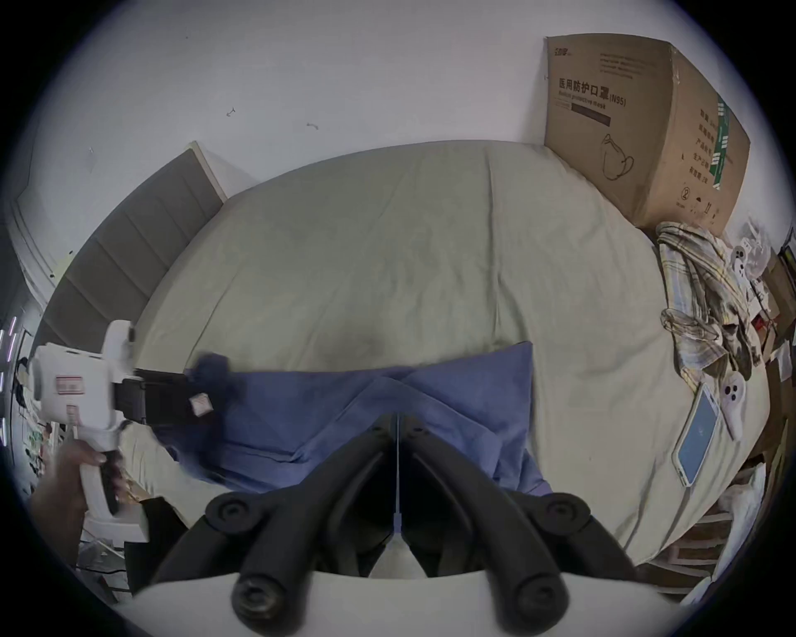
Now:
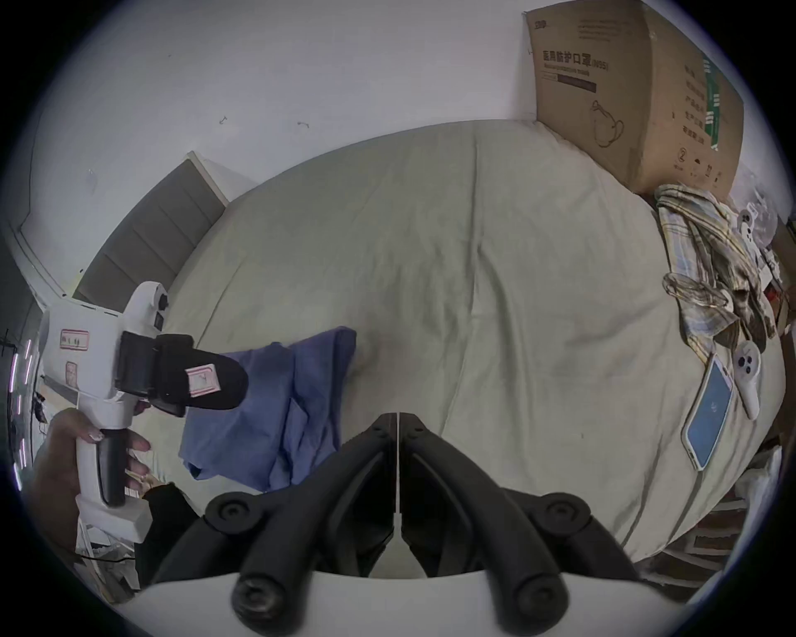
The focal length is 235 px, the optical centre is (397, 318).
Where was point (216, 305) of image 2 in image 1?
[212, 308]
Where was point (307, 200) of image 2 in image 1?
[314, 205]
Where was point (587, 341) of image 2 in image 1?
[595, 373]
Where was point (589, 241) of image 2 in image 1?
[598, 276]
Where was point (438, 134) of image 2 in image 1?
[449, 151]
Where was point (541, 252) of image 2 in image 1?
[555, 285]
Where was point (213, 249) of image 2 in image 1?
[209, 246]
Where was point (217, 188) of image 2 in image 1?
[216, 182]
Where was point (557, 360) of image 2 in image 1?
[570, 390]
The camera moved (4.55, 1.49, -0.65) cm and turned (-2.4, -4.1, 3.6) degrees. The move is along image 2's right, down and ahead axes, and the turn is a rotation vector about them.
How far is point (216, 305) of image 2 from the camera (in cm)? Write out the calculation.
Same point in image 1: (212, 308)
Lens distortion: too large to triangulate
Depth by eye ~ 40.7 cm
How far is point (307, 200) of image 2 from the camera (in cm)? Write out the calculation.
Same point in image 1: (314, 205)
Lens distortion: too large to triangulate
Depth by eye ~ 53.5 cm
